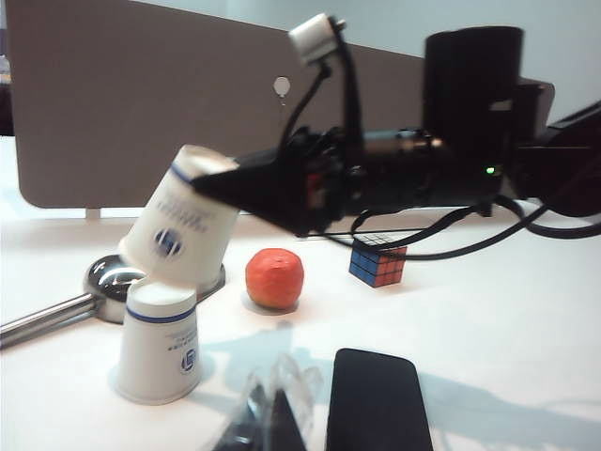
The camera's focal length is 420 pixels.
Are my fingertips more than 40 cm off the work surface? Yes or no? No
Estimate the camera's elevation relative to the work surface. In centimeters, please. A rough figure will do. The camera is at 26 cm.
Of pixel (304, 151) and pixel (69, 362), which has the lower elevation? Pixel (69, 362) is lower.
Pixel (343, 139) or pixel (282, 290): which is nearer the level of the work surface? Pixel (282, 290) is lower.
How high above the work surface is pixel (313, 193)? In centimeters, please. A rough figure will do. It's 20 cm up.
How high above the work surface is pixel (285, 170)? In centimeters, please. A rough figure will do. It's 21 cm up.
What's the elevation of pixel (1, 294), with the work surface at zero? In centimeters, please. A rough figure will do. It's 0 cm up.
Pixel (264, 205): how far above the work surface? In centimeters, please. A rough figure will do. It's 19 cm up.
